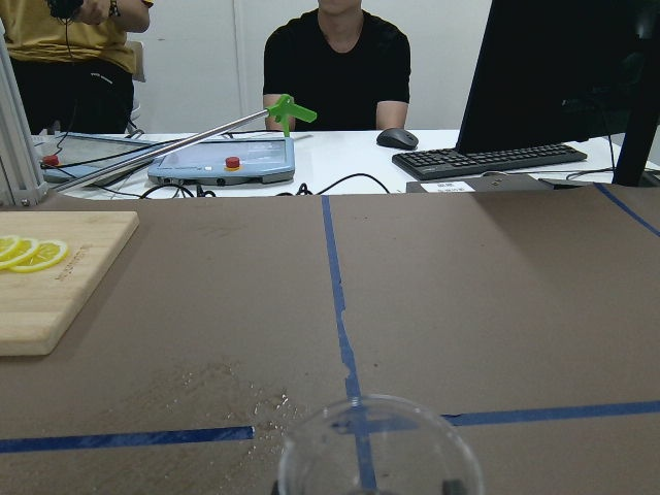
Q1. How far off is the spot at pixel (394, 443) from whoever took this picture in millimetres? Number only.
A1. 303

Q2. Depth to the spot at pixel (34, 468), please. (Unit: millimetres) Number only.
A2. 290

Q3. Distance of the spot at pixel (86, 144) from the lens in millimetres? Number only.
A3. 1096

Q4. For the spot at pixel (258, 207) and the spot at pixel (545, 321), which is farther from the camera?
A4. spot at pixel (258, 207)

